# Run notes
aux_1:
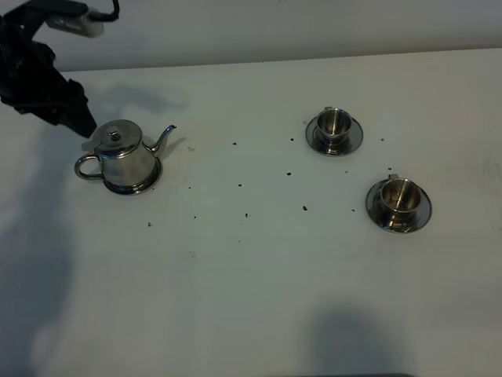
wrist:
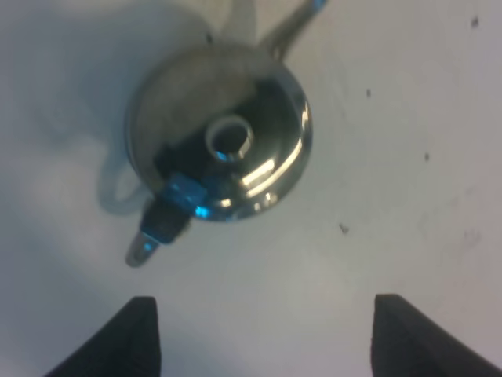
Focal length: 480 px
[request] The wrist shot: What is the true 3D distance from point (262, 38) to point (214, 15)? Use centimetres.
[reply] About 3.0 cm
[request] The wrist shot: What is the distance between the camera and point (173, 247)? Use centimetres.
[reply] About 29.5 cm
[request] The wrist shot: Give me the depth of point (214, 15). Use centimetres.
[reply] About 26.5 cm
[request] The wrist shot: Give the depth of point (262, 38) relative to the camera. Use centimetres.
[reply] About 27.2 cm
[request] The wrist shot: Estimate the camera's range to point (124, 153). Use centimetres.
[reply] About 27.8 cm
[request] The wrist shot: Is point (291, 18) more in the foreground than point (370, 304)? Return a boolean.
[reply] True
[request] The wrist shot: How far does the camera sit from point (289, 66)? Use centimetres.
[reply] About 28.2 cm
